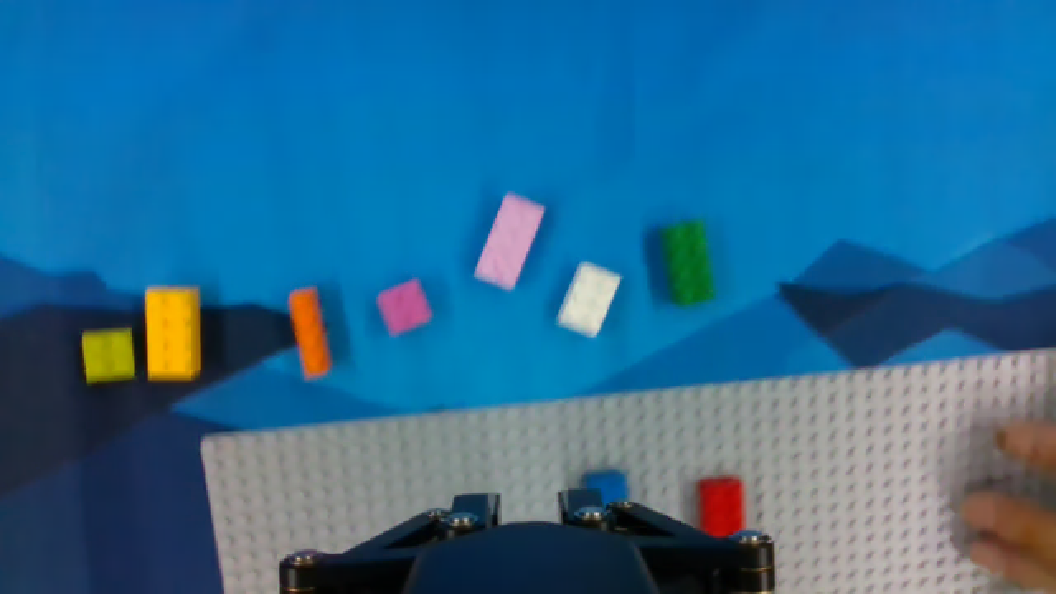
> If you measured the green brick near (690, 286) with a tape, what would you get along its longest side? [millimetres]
33 mm.
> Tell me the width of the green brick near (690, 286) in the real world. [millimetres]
17 mm.
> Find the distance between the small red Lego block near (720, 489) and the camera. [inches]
12.6 in.
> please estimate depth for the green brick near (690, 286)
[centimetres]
30.5 cm.
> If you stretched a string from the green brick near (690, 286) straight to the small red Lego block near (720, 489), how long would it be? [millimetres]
89 mm.
